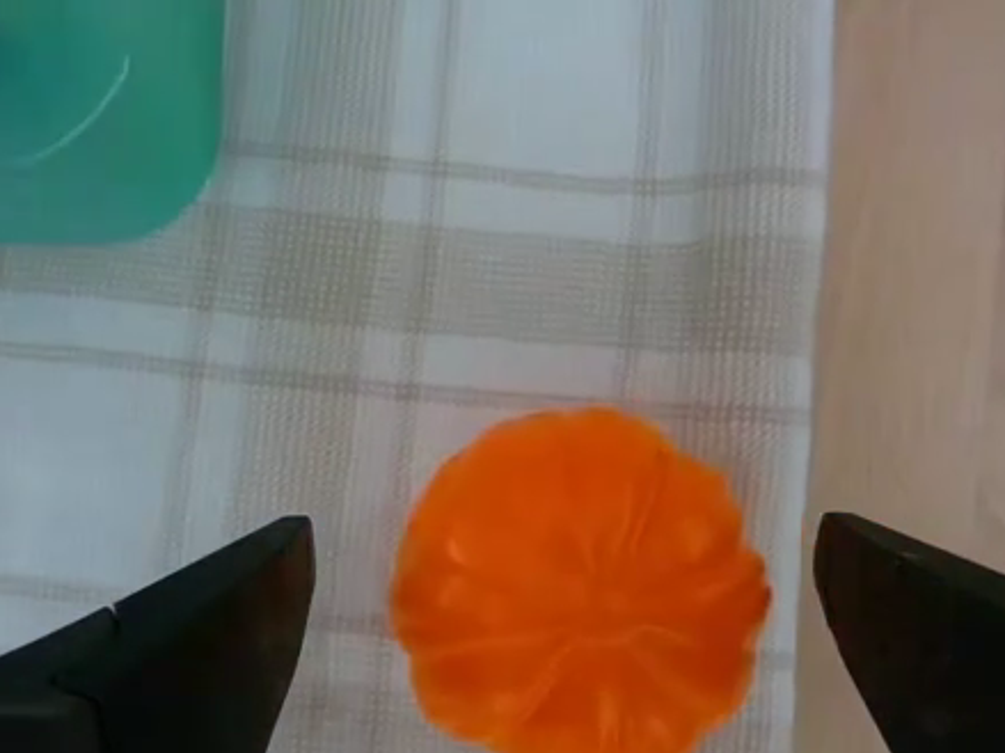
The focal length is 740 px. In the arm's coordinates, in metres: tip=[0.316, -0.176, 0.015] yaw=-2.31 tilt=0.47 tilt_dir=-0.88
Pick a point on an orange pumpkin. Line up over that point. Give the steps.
Orange pumpkin: at (580, 589)
Spot straight below the gripper: (547, 549)
Offset right in the picture ≈ 0.002 m
Offset up in the picture ≈ -0.004 m
Picture right, in the arm's axes = (cos(yaw), sin(yaw)) = (cos(-2.31), sin(-2.31)) = (-0.674, -0.739)
Picture up, in the arm's axes = (-sin(yaw), cos(yaw)) = (0.739, -0.674)
Move = offset right × picture right + offset up × picture up = 0.002 × (-0.674, -0.739) + (-0.004) × (0.739, -0.674) = (-0.004, 0.001) m
Target = tip + move = (0.316, -0.176) + (-0.004, 0.001) = (0.312, -0.175) m
Length of the move = √((-0.004)² + 0.001²) = 0.004 m
Lined up before moving (within 0.02 m)? 0.004 < 0.02, so yes
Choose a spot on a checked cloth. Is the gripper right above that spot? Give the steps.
Checked cloth: at (40, 458)
Spot straight below the gripper: (547, 549)
Offset right in the picture ≈ -0.082 m
Offset up in the picture ≈ 0.014 m
Picture right, in the arm's axes = (cos(yaw), sin(yaw)) = (cos(-2.31), sin(-2.31)) = (-0.674, -0.739)
Picture up, in the arm's axes = (-sin(yaw), cos(yaw)) = (0.739, -0.674)
Move = offset right × picture right + offset up × picture up = -0.082 × (-0.674, -0.739) + 0.014 × (0.739, -0.674) = (0.066, 0.051) m
Target = tip + move = (0.316, -0.176) + (0.066, 0.051) = (0.382, -0.125) m
Length of the move = √(0.066² + 0.051²) = 0.083 m
Lined up (within 0.02 m)? 0.083 ≥ 0.02, so no
